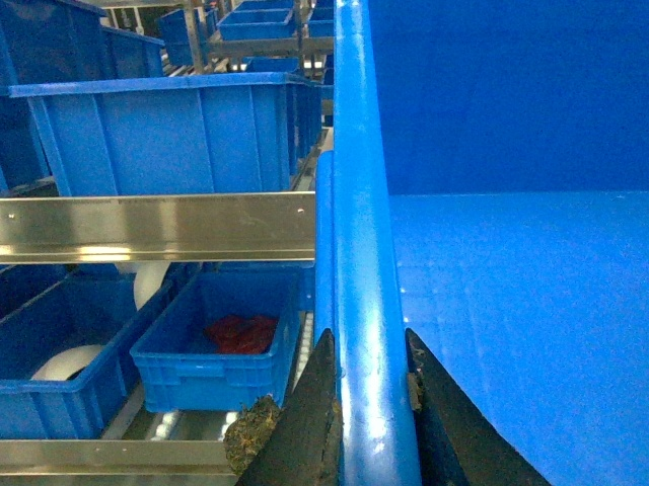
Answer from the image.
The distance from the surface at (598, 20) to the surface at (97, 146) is 579 mm.
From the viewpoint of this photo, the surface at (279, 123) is 539 mm away.
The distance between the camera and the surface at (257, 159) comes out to 553 mm.
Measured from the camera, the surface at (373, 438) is 76 mm away.
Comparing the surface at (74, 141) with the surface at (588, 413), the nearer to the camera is the surface at (588, 413).
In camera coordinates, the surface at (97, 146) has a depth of 561 mm.
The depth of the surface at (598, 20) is 204 mm.
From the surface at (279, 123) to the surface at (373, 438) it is 513 mm.
